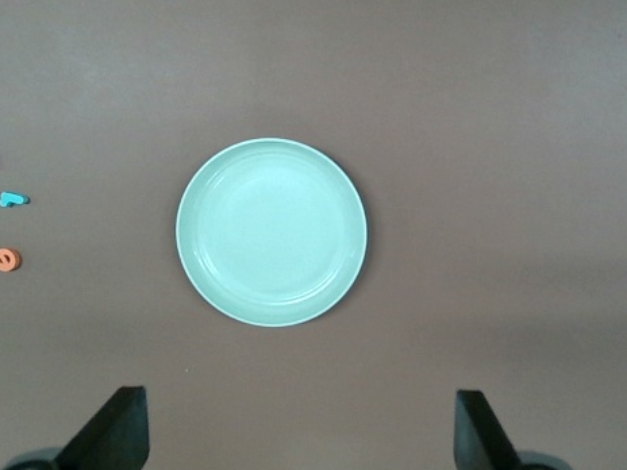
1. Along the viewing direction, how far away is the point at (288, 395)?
The depth is 23.9 inches.
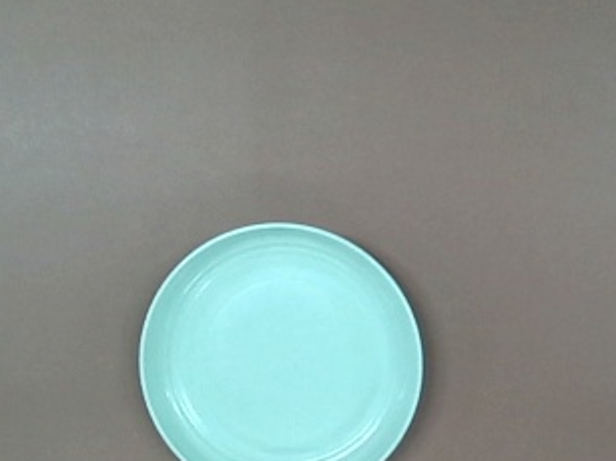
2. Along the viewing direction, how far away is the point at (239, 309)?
The depth is 22.3 inches.
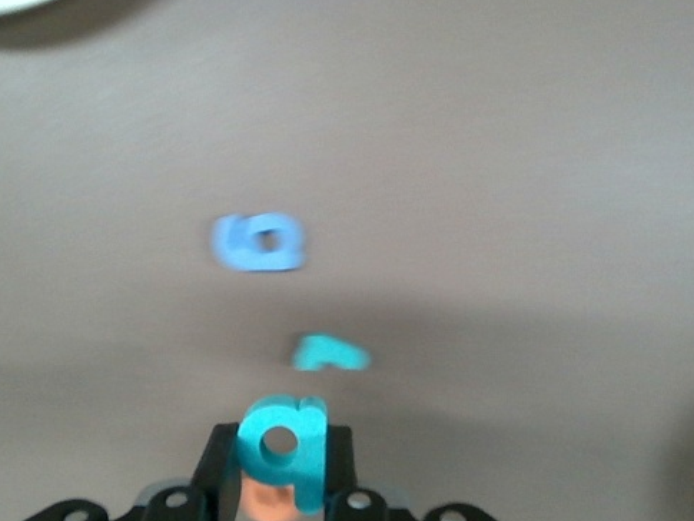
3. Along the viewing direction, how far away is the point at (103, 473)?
The depth is 9.4 inches.
